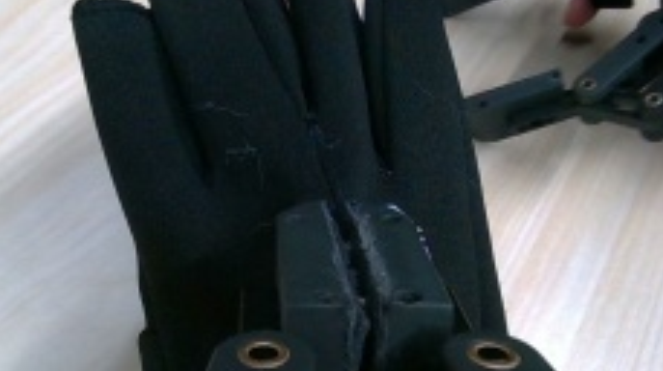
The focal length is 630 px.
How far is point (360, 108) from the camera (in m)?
0.14
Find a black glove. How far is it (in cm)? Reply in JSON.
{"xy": [273, 105], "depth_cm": 13.2}
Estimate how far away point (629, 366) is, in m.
0.22
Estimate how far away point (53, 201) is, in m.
0.20
